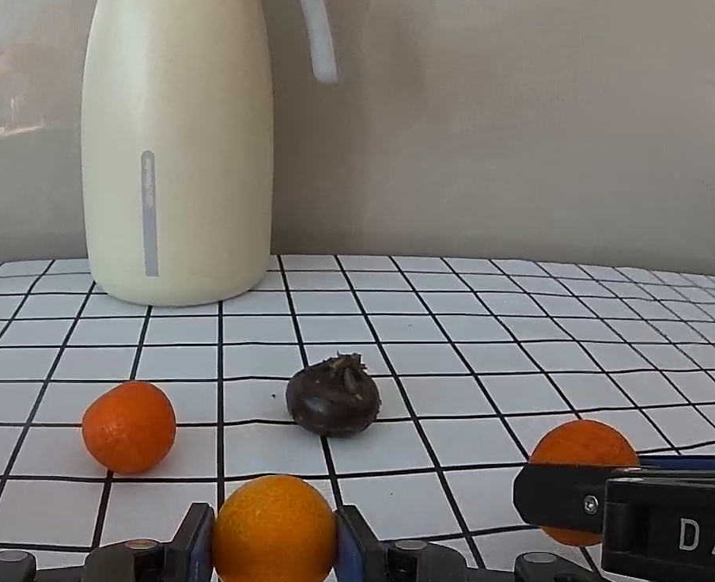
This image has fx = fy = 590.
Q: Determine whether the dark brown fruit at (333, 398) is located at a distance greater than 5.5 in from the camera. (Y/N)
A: Y
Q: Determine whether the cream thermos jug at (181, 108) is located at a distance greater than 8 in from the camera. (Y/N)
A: Y
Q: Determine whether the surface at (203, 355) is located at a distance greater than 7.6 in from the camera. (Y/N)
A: Y
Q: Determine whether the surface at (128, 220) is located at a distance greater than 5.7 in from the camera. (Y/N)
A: Y
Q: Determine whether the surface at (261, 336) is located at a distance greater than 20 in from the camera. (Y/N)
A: N
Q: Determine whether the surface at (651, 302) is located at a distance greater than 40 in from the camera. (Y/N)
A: N
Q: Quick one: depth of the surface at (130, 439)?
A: The surface at (130, 439) is at a depth of 8.4 in.
